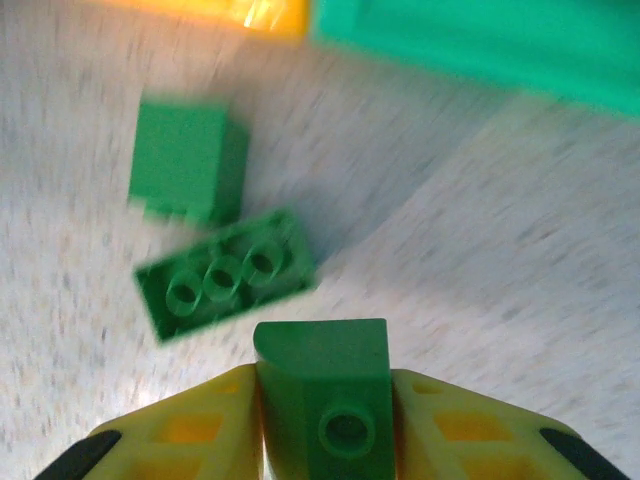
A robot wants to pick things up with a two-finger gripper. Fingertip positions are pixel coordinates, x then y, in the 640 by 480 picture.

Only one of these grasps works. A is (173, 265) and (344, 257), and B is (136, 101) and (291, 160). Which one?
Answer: B

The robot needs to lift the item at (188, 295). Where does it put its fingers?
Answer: [[242, 336], [245, 111]]

